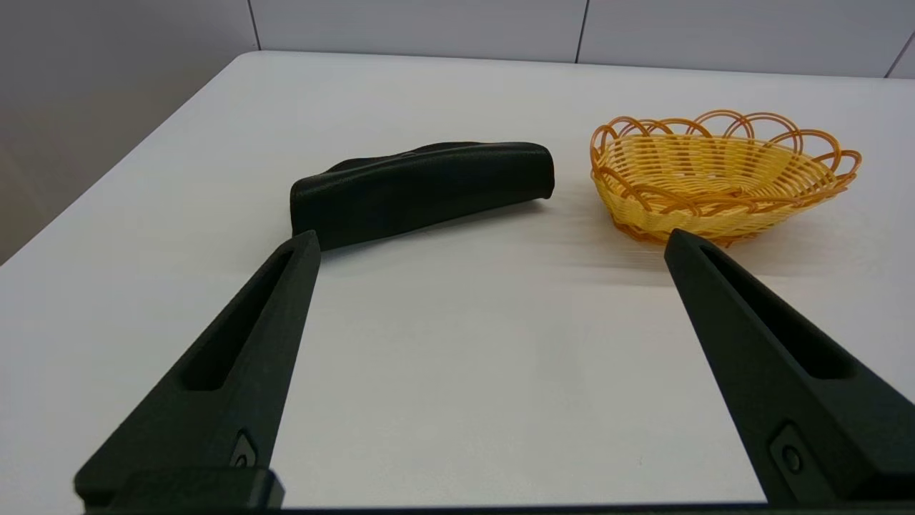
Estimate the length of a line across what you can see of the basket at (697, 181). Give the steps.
Real span ≈ 16.0 cm
Edges: (591, 172), (849, 183)
Span in pixels = √((849 − 591)² + (183 − 172)²) = 258 px
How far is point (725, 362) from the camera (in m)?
0.094
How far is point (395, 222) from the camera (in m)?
0.298
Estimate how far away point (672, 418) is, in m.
0.217
